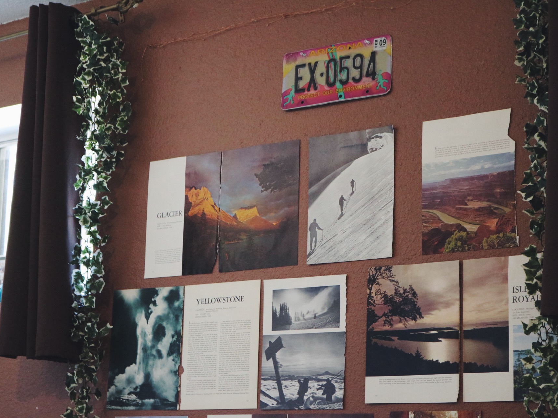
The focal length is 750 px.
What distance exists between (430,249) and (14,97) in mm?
2062

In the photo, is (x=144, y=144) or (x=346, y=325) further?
(x=144, y=144)

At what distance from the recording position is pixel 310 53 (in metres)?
2.79

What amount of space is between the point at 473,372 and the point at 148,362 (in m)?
1.19

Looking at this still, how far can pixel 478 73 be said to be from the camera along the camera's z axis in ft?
8.17

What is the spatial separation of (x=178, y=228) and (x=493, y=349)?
1.25 meters

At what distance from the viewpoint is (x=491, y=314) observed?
89.8 inches

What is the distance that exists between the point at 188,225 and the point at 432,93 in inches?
40.5

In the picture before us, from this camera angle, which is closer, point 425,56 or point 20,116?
point 425,56

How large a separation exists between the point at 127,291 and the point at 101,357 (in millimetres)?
264

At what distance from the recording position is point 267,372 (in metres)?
2.56

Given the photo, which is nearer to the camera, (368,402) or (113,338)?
(368,402)

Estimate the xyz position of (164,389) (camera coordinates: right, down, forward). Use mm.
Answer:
(-415, 656, 2715)

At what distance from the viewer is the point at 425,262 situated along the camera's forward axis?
7.94 ft

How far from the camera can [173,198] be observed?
9.57 feet

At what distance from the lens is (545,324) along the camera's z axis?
7.07 ft

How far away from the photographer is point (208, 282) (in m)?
2.76

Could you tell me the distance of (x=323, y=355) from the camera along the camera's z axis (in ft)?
8.16

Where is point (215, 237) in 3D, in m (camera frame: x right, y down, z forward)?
(-0.24, 0.11, 2.79)

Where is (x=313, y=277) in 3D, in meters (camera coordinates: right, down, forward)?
(0.12, 0.24, 2.58)

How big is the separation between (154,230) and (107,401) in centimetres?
67
